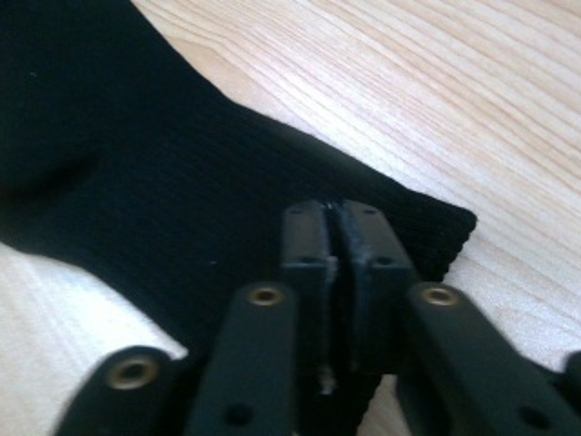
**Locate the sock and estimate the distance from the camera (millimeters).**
(177, 182), 115 mm

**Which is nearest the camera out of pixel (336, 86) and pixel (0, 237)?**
Pixel (0, 237), I think.

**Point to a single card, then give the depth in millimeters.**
I don't see a single card.

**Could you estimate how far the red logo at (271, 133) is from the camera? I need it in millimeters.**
I can't spot any red logo.

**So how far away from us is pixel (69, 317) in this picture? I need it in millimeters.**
That's 118 mm.

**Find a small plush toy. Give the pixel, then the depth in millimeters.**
I can't answer that: there isn't a small plush toy in the photo.

